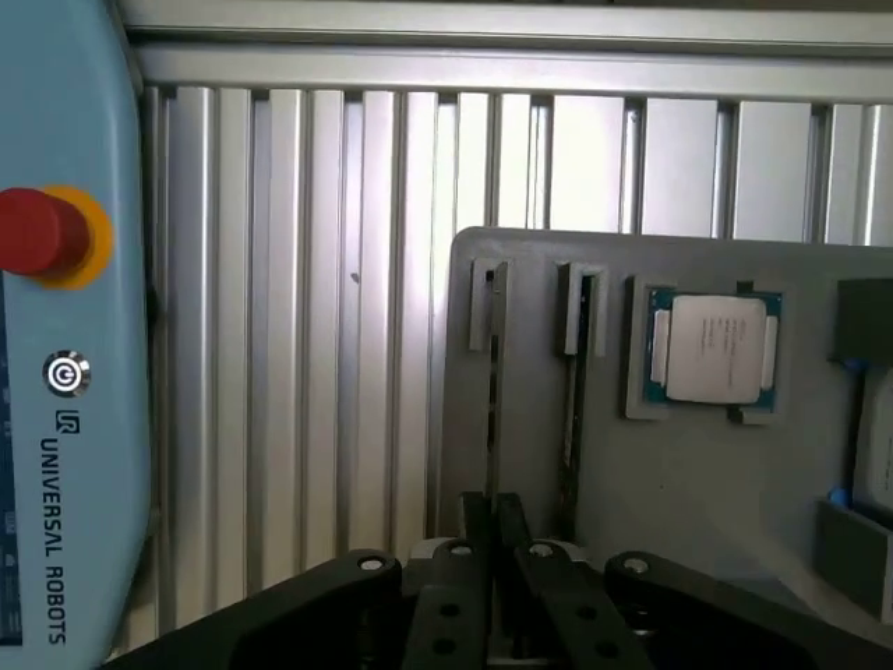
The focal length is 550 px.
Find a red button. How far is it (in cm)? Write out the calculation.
Location: (45, 233)
Edges: (45, 194), (45, 275)
Apparent size = 275 − 194 = 81 px
Physical size ≈ 2.6 cm
Depth = focal length × physical size / apparent size = 550 × 2.6 / 81 = 17.7 cm
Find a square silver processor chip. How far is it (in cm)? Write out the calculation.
Location: (717, 331)
Edges: (711, 402), (719, 296)
Apparent size = √((719 − 711)² + (402 − 296)²) = 106 px
Physical size ≈ 4.2 cm
Depth = focal length × physical size / apparent size = 550 × 4.2 / 106 = 21.8 cm
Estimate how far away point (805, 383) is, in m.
0.229
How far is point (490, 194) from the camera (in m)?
0.236
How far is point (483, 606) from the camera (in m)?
0.087
